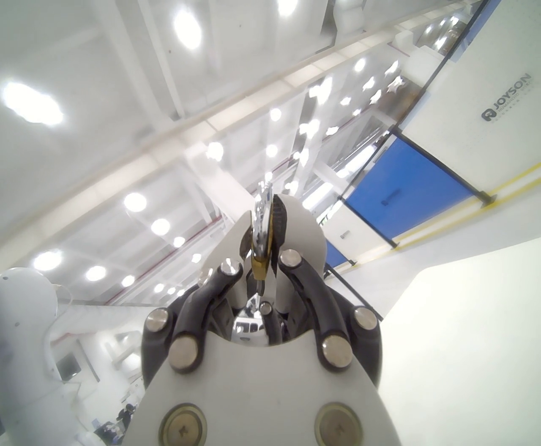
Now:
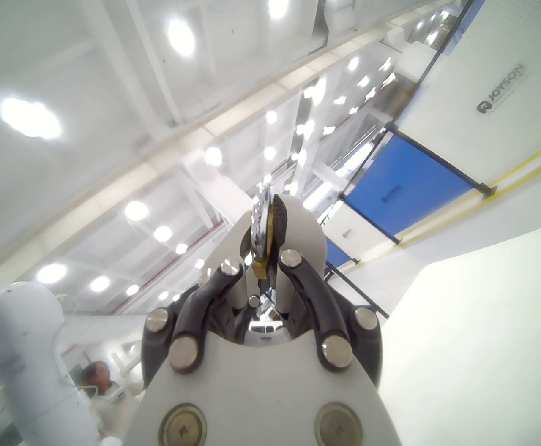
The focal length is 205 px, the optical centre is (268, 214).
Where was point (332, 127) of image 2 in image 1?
[335, 128]
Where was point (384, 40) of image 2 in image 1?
[392, 43]
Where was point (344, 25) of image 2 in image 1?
[352, 25]
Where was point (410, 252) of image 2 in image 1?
[406, 256]
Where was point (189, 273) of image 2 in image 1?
[186, 267]
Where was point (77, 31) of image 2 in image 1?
[83, 18]
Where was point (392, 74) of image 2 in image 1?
[398, 77]
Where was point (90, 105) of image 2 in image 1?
[93, 93]
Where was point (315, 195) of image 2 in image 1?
[315, 195]
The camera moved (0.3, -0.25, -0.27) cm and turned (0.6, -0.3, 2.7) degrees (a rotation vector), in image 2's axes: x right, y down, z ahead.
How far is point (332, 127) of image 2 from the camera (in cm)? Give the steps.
Match in image 1: (335, 128)
Lens distortion: small
Corrected for the turn = (335, 128) rotated by (-0.6, 0.3, -2.7) degrees = (332, 127)
Shift in x = 332 - 332 = 0 px, too small to triangulate
Estimated depth ≈ 634.7 cm
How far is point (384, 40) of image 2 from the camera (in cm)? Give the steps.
Match in image 1: (392, 43)
Lens distortion: too large to triangulate
Estimated depth ≈ 535.3 cm
